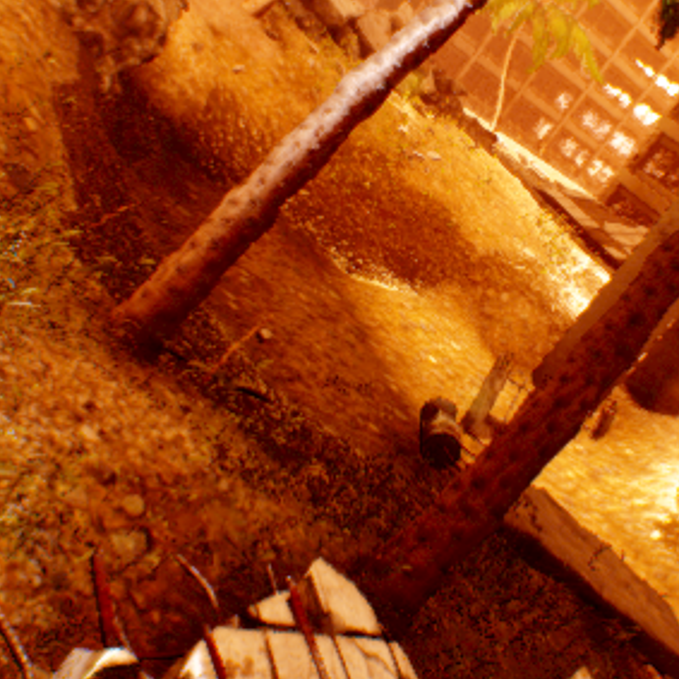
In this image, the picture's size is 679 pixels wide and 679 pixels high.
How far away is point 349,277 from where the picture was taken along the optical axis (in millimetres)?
16462

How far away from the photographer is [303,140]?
6.55 m

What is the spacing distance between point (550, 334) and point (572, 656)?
12115mm

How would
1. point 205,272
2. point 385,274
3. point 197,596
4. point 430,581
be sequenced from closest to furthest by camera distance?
point 197,596 → point 430,581 → point 205,272 → point 385,274

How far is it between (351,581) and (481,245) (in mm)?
15587

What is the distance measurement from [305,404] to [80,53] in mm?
6165

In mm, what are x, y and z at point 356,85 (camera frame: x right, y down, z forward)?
(162, -2257, 6535)

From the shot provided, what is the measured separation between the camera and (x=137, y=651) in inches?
161

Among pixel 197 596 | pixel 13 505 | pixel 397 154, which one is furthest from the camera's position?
pixel 397 154

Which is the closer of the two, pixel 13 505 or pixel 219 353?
pixel 13 505

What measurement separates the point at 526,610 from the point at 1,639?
17.9 feet

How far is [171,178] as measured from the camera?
13.3 metres

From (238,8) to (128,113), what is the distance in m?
5.81

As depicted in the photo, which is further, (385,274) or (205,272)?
(385,274)

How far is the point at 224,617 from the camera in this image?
4.54 meters

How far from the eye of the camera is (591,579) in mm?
9297

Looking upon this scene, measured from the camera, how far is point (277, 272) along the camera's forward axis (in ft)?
44.0

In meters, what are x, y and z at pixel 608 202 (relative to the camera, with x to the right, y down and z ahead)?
(12.70, -6.46, 34.22)

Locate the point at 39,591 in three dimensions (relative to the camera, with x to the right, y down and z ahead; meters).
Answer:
(-1.40, 1.16, 4.19)

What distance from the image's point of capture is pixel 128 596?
4527 millimetres

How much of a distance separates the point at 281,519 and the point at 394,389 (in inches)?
278

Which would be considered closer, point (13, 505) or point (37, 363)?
point (13, 505)

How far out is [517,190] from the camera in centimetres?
2434
